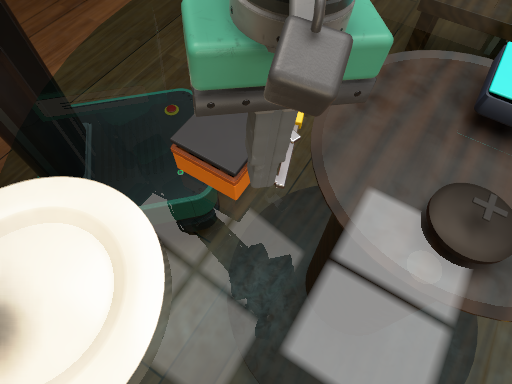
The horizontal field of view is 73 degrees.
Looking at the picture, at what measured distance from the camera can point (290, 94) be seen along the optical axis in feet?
0.38

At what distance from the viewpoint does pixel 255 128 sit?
241mm

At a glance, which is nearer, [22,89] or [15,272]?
[15,272]

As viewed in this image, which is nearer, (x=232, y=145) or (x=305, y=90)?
(x=305, y=90)

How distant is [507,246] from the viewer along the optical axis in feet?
1.22

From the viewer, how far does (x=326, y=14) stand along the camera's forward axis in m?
0.16

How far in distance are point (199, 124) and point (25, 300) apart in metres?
0.26

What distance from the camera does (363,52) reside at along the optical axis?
0.19m

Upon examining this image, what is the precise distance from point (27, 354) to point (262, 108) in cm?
32.1

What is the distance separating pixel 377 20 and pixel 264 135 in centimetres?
10.0

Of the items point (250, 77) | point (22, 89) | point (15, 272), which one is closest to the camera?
point (250, 77)

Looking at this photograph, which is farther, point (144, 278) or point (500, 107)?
point (500, 107)

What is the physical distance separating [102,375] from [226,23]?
306 mm

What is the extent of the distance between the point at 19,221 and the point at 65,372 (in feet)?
0.58

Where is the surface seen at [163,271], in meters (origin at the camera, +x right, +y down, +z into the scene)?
(-0.095, 0.082, 0.353)

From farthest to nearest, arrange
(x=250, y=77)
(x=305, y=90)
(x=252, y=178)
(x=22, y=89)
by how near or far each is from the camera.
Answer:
(x=22, y=89), (x=252, y=178), (x=250, y=77), (x=305, y=90)

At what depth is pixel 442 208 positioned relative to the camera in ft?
1.29

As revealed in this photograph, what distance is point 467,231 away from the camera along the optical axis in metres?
0.38

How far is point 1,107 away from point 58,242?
52.2 centimetres

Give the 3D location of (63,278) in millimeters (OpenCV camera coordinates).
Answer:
(-202, 91, 362)

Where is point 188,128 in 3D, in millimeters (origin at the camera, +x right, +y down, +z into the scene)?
(-78, -73, 396)

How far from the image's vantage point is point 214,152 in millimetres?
378

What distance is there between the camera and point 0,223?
384 mm
